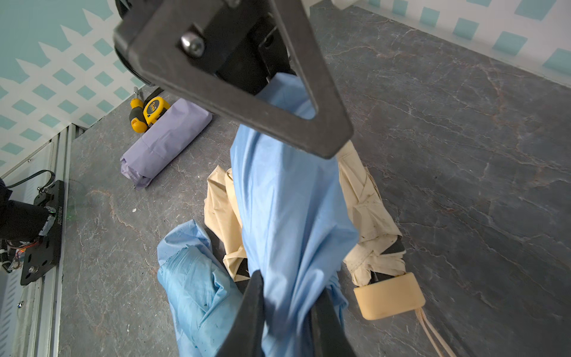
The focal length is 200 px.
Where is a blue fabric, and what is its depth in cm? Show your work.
Location: (205, 296)
Endpoints: (168, 297), (231, 279)
Size in the image = √((231 − 168)² + (297 − 279)²) = 66 px
Real size ≈ 7.3 cm
Distance = focal length × real size ÷ size in the image = 200 × 7.3 ÷ 66 = 22.1 cm
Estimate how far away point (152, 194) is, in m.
0.360
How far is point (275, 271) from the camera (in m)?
0.071
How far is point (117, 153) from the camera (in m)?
0.447
